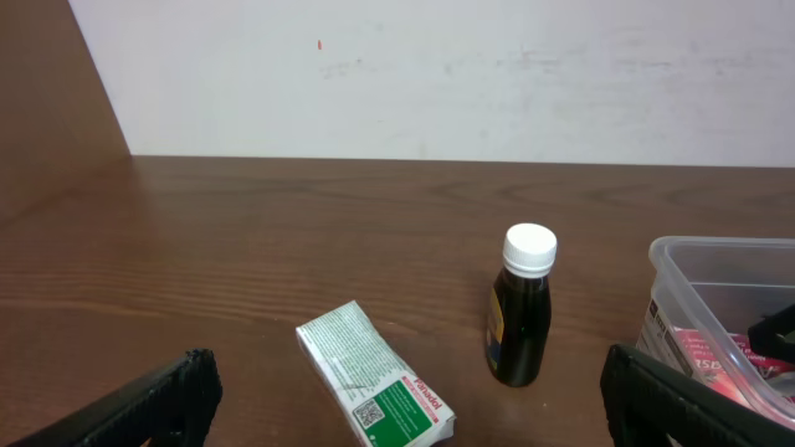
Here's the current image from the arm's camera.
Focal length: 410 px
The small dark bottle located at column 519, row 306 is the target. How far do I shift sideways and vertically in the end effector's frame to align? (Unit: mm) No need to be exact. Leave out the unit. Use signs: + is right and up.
(72, -79)
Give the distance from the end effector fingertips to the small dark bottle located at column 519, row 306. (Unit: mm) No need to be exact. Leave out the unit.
165
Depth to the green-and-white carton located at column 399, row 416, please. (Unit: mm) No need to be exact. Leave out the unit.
228
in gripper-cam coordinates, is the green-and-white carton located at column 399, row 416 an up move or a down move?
down
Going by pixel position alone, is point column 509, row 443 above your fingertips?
no
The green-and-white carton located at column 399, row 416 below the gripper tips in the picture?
yes
